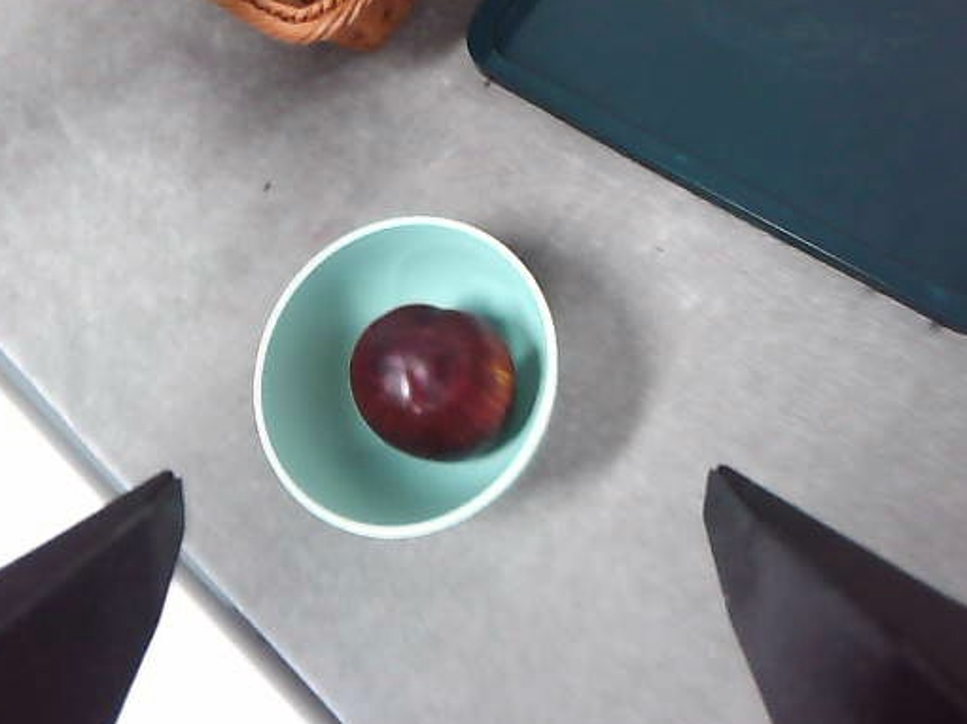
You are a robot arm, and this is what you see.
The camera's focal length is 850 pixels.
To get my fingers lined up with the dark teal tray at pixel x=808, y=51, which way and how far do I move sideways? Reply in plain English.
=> The left/right gap between the gripper fingers and the dark teal tray at pixel x=808, y=51 measures 15.0 centimeters to the right.
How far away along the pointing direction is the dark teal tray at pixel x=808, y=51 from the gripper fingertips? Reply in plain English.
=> Along the gripper's pointing direction, the dark teal tray at pixel x=808, y=51 lies ahead of the fingertips by 26.1 centimeters.
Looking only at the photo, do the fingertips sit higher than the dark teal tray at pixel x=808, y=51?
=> No.
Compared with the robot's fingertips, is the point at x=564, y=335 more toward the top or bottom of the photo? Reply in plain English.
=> The point at x=564, y=335 is nearer the top of the photo than the robot's fingertips.
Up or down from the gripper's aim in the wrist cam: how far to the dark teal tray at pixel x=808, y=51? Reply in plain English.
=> From the hand camera's perspective, the dark teal tray at pixel x=808, y=51 is offset from the gripper centerline by 3.7 centimeters up.
